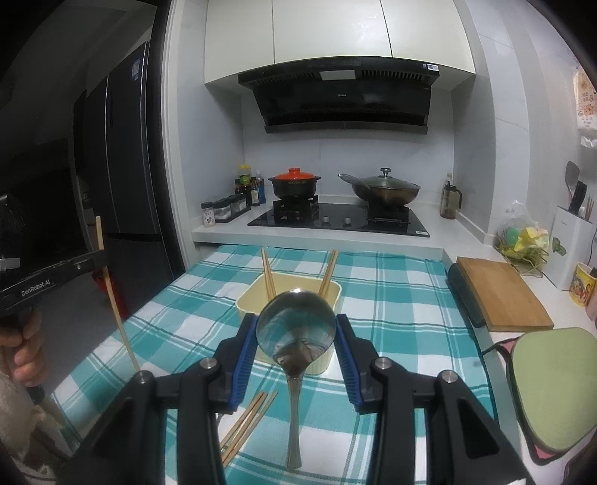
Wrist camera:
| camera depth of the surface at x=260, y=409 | 30 cm |
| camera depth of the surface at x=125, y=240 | 109 cm |
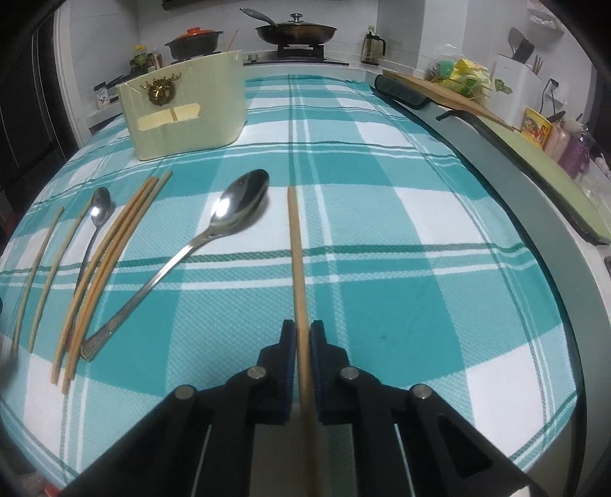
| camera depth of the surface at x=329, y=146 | 26 cm |
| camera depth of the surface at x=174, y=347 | 12 cm |
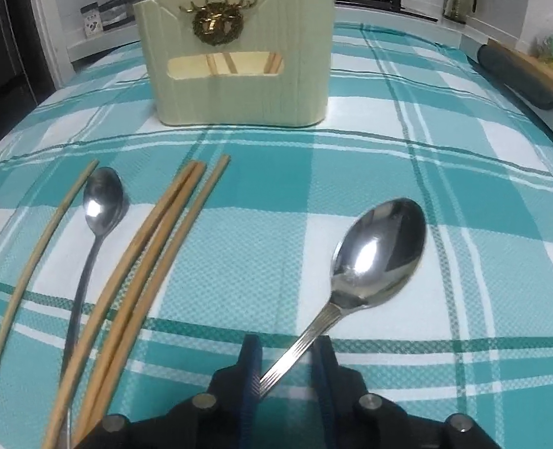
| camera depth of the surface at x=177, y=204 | 18 cm |
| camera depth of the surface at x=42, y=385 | 10 cm |
